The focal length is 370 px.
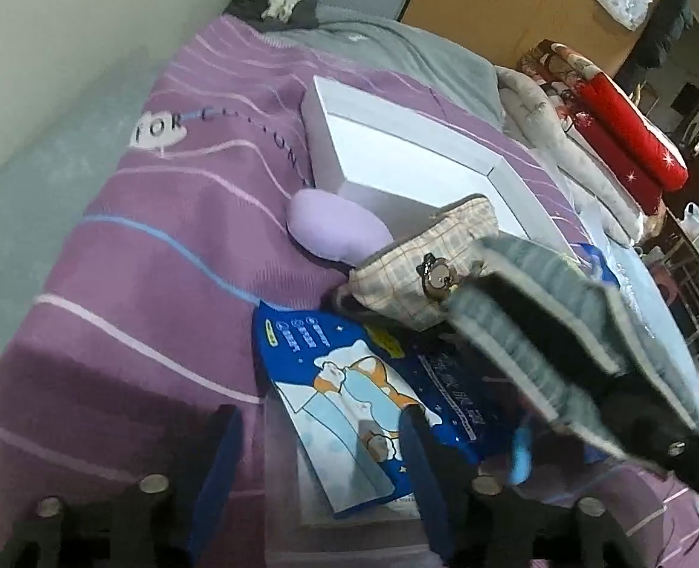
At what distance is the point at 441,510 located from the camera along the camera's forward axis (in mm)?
69

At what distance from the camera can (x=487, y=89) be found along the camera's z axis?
83.7 cm

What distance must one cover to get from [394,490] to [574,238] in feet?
1.419

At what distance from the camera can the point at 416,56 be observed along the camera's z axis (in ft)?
2.411

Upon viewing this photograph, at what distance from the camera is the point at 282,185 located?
21.1cm

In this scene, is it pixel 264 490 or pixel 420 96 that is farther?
pixel 420 96

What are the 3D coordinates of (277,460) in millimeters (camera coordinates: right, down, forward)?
(-25, 61, 117)

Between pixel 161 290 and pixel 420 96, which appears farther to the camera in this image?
pixel 420 96

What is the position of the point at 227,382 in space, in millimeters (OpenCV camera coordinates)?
(-44, 35, 126)

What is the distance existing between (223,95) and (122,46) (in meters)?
0.292

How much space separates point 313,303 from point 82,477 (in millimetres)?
123

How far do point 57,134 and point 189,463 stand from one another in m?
0.280

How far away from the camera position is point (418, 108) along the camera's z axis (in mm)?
428

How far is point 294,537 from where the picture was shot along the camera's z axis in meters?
0.096

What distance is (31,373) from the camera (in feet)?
0.222

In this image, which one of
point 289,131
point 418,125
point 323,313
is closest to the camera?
point 323,313

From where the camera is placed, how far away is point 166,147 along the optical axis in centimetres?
16.5

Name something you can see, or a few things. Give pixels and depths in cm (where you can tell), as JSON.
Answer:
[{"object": "purple striped bedspread", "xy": [154, 285], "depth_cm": 11.6}, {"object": "beige checked pouch", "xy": [420, 279], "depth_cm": 16.5}, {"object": "blue cartoon packet", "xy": [353, 394], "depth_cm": 14.2}, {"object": "clear plastic bag", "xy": [347, 563]}]
